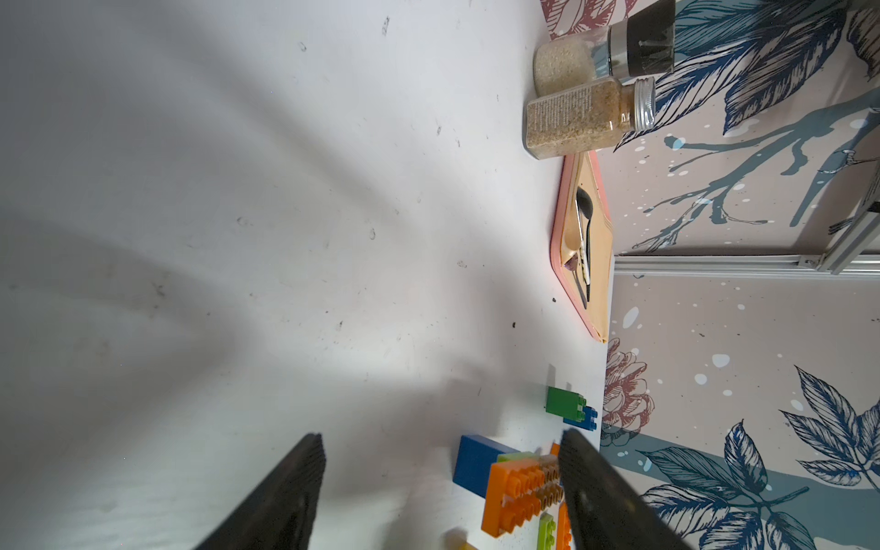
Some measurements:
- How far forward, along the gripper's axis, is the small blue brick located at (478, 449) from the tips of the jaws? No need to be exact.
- 0.09 meters in the pointing direction.
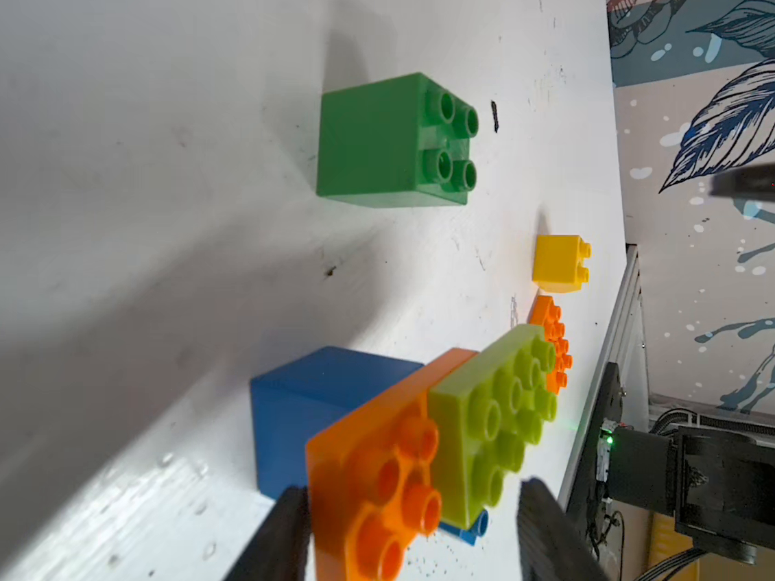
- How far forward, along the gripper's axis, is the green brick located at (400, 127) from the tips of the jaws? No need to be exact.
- 0.07 meters in the pointing direction.
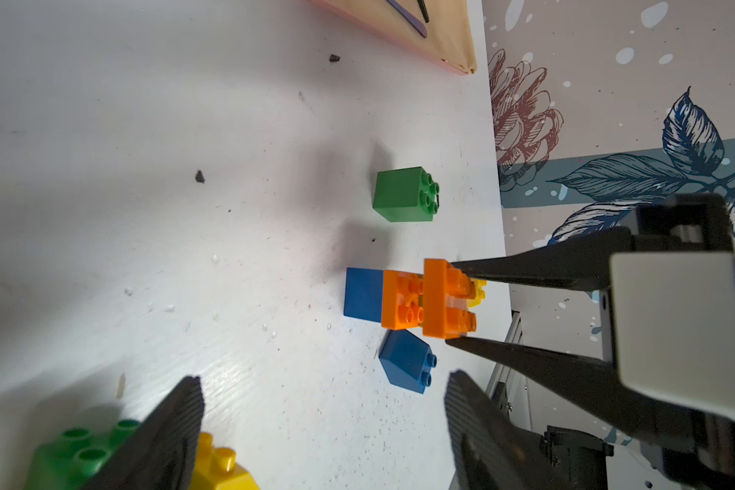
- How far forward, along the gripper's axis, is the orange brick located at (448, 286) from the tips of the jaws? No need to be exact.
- 0.08 meters in the pointing direction.
